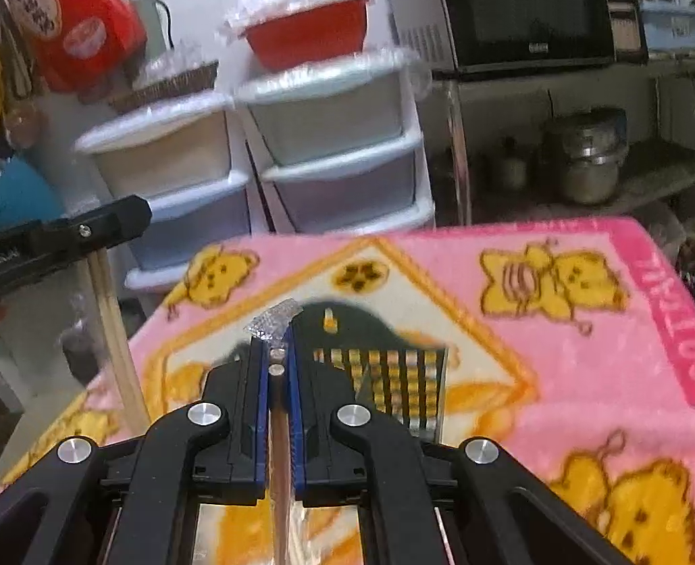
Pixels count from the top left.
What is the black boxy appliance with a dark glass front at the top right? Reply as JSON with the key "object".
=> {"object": "microwave oven"}
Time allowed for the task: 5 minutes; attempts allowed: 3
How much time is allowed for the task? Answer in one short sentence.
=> The task is allowed 5 minutes.
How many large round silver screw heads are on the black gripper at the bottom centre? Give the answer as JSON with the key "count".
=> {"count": 4}
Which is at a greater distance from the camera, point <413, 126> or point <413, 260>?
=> point <413, 126>
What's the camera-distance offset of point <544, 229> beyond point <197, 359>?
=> 0.115 meters
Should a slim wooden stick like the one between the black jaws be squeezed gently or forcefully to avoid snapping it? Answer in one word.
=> Gently
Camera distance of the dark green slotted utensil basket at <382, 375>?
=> 0.317 meters
